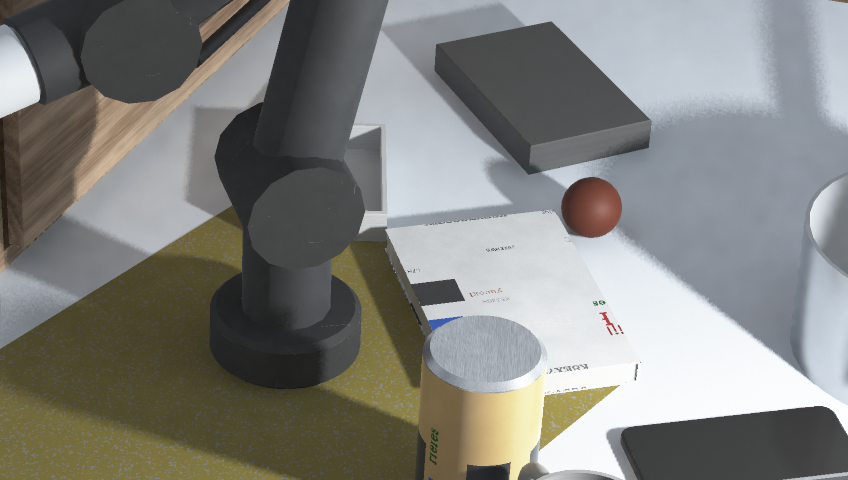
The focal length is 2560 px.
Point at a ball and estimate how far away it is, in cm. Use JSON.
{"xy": [591, 207], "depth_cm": 177.8}
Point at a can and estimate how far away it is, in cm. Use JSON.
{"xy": [480, 400], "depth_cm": 148.5}
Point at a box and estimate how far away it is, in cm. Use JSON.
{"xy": [542, 97], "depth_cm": 191.3}
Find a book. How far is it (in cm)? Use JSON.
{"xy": [518, 288], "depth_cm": 172.2}
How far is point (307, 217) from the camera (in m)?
1.58
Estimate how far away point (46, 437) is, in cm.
159.4
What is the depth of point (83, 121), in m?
1.76
